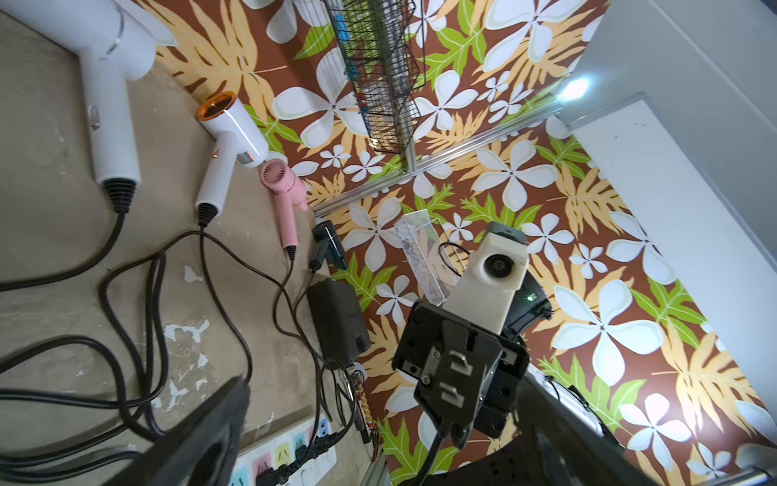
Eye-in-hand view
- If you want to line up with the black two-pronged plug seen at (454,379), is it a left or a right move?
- From what I can see, right.
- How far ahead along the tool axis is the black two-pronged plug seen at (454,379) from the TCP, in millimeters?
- About 18 millimeters.
